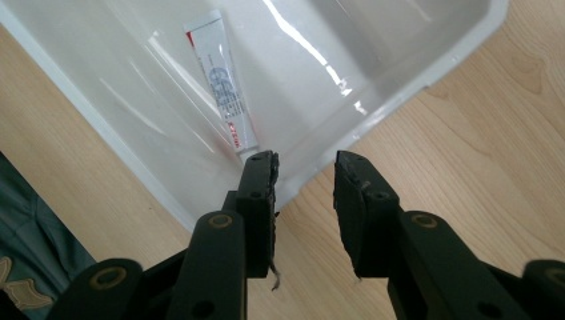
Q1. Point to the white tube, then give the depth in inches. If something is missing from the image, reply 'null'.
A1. (223, 83), 10 inches

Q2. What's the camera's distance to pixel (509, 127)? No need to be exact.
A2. 10 inches.

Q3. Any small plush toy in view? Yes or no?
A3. No.

